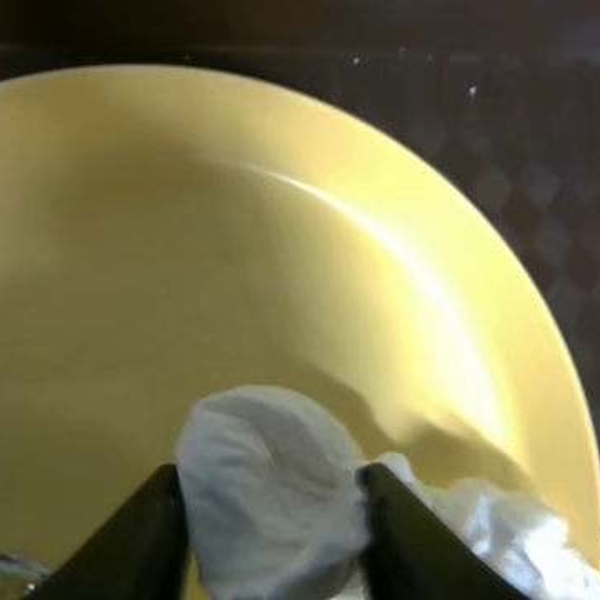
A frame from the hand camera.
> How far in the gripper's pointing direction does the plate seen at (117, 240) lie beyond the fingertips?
About 4.6 cm.
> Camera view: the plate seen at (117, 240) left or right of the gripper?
Left.
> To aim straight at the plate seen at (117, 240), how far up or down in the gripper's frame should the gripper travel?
Up: 3.0 cm.
